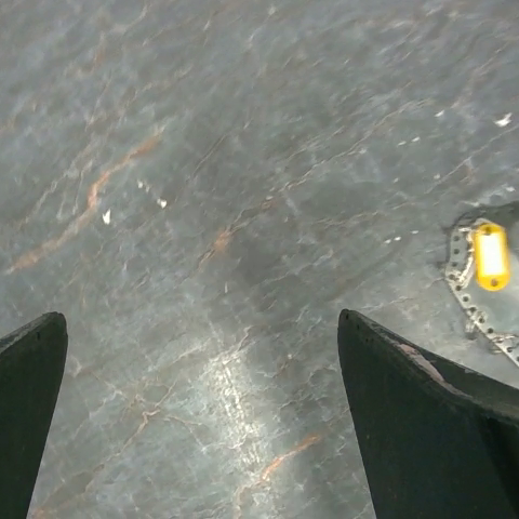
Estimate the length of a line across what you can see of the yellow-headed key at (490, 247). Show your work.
Actual size ≈ 4.9 cm
Edge pixels: (488, 223), (494, 289)
Size in the image = √((494 − 488)² + (289 − 223)²) = 66 px
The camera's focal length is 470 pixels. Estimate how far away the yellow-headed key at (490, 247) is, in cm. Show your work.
Distance = focal length × actual size / size in the image = 470 × 4.9 / 66 = 34.9 cm
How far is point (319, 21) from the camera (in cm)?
36.7
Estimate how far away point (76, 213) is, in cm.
38.6
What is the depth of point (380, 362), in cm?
11.3
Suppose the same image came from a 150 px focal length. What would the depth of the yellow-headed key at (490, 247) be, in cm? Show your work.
Distance = focal length × actual size / size in the image = 150 × 4.9 / 66 = 11.1 cm
